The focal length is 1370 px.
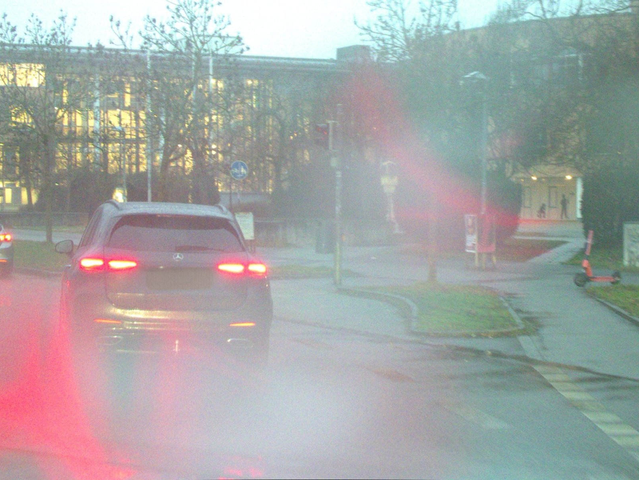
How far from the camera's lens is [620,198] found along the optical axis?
39.1 metres

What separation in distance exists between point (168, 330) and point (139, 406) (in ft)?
2.21

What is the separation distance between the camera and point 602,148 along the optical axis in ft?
115

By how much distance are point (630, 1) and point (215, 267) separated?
92.8 feet

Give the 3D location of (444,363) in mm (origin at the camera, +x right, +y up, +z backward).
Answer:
(1308, -1278, -14300)

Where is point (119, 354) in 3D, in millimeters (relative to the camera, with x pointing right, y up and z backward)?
(-1662, -942, -11375)

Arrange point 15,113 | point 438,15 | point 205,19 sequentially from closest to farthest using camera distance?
1. point 438,15
2. point 205,19
3. point 15,113

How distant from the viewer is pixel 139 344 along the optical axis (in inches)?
449

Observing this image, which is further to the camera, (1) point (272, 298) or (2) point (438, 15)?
(2) point (438, 15)

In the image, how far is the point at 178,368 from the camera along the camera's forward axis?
37.8ft

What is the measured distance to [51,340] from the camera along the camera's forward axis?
11261 millimetres

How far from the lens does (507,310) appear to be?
20003mm

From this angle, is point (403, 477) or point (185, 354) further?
point (185, 354)

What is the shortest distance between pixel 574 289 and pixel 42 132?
29836 millimetres

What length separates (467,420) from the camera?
1018cm

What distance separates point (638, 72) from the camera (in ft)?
118

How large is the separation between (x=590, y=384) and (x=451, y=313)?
657 cm

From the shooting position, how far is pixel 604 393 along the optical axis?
11.8 metres

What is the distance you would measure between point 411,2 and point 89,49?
2687 cm

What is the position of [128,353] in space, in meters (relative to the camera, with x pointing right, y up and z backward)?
(-1.60, -0.94, -11.43)

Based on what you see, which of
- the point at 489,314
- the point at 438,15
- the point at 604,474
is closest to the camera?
the point at 604,474

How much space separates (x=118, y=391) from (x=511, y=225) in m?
27.6

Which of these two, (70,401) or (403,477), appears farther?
(70,401)
